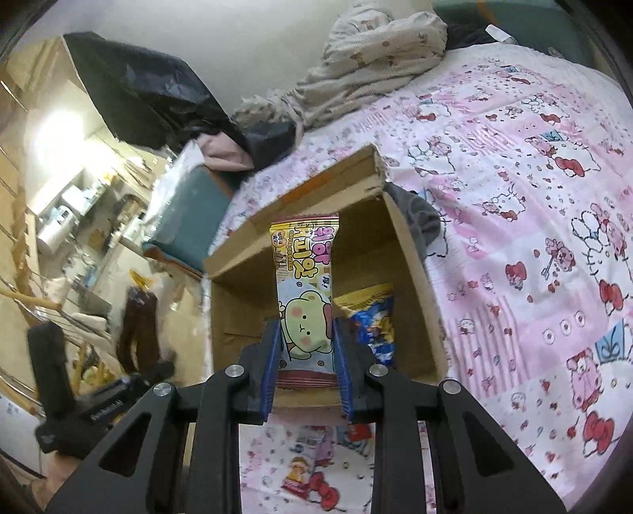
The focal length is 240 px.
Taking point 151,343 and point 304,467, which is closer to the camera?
point 151,343

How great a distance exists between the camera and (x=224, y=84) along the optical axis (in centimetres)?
125.5

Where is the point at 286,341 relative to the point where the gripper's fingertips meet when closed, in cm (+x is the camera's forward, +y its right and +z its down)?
(-1.2, -1.1, 0.2)

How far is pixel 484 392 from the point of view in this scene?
17.0 centimetres

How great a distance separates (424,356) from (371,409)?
212mm

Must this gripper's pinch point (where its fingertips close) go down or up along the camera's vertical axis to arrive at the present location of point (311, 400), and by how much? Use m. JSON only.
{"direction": "down", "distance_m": 0.102}

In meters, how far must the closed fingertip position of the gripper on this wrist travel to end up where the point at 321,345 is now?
0.017

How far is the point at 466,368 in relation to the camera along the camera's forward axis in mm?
199

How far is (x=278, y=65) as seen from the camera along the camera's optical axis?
1165 mm

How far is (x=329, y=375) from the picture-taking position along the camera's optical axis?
0.112m

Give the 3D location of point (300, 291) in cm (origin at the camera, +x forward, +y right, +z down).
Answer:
(12.0, -0.3, 1.4)

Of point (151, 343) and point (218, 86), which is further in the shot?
point (218, 86)

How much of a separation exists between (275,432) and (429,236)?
0.359 metres

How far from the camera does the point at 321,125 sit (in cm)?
85.4

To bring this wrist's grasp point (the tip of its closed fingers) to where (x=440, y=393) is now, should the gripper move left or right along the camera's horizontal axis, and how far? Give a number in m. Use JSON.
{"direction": "right", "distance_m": 0.042}

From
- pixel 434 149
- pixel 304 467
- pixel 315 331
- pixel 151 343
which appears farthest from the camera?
pixel 434 149

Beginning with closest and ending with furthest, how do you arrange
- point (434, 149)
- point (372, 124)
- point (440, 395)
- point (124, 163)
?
point (440, 395)
point (434, 149)
point (372, 124)
point (124, 163)

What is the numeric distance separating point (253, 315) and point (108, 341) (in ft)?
4.502

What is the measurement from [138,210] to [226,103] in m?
2.002

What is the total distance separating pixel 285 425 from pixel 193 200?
728mm

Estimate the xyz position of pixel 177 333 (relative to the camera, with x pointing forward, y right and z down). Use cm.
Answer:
(175.6, -106.7, 58.3)

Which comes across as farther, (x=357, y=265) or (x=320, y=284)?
(x=357, y=265)

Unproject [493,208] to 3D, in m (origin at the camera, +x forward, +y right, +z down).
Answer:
(0.253, 0.253, -0.075)

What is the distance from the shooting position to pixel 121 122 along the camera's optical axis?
35.48 inches

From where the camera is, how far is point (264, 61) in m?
1.140

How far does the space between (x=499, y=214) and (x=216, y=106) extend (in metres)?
1.203

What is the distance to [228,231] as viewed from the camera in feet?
2.483
